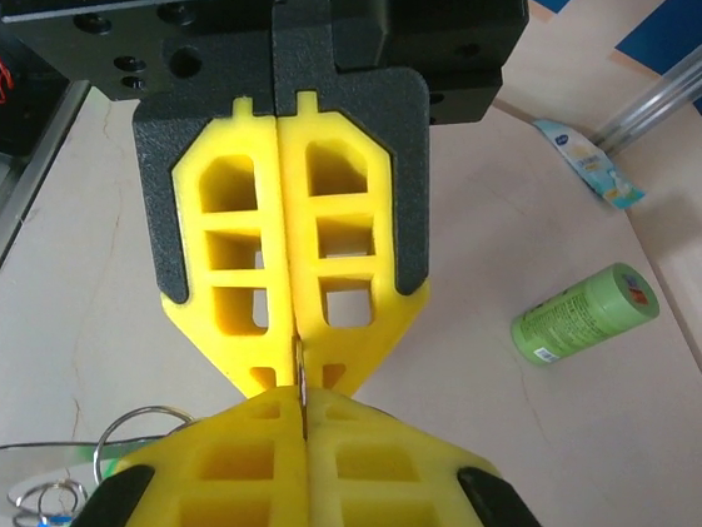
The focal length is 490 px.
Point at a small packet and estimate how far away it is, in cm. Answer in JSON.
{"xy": [583, 155], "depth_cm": 70.8}
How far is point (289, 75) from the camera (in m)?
0.085
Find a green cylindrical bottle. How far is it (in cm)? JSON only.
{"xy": [615, 299], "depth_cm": 36.9}
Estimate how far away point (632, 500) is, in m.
0.403
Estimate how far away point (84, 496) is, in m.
0.244
